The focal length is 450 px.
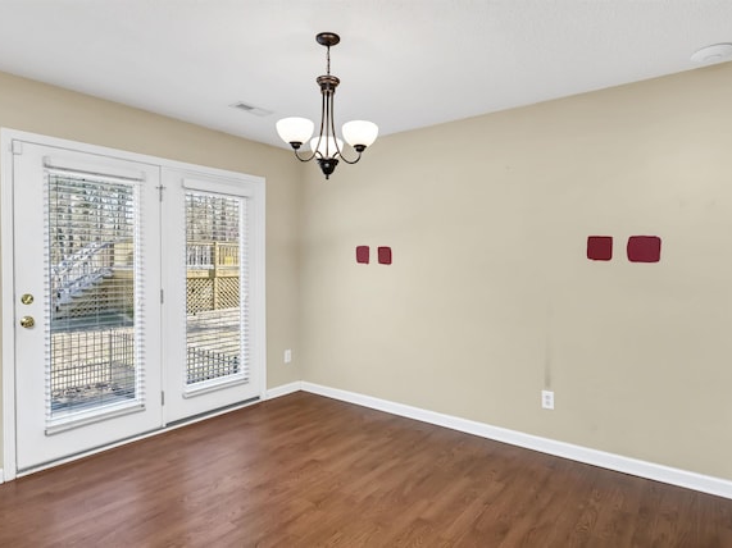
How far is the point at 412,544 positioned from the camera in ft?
7.22

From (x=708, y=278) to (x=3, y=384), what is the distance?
433 centimetres

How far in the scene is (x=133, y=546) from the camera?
2.18m

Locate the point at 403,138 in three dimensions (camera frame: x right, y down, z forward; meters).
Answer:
(0.33, -1.20, 3.96)

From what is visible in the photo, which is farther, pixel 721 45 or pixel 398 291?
pixel 398 291

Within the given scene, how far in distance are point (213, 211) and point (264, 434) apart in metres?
1.95

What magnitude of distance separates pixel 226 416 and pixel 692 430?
11.4 ft

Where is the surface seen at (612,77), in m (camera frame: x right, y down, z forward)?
(1.54, -1.23, 2.78)

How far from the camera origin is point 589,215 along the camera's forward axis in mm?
3021

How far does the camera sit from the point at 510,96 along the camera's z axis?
3.12 m

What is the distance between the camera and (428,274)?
3819 millimetres

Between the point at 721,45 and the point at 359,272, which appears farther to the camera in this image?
the point at 359,272

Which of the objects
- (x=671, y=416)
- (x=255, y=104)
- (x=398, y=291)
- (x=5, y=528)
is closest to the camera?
(x=5, y=528)

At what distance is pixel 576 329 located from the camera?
3.09 meters

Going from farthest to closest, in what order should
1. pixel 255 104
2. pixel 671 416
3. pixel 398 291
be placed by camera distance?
1. pixel 398 291
2. pixel 255 104
3. pixel 671 416

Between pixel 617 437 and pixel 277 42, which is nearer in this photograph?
pixel 277 42

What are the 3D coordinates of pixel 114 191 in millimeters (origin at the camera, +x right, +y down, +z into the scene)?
(-1840, -606, 3312)

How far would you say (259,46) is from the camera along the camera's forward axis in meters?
2.44

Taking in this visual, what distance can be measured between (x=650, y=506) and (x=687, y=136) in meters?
2.18

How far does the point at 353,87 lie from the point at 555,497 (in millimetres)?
2842

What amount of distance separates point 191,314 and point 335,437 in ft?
5.21

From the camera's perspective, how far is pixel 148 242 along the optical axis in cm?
349

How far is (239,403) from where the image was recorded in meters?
4.22
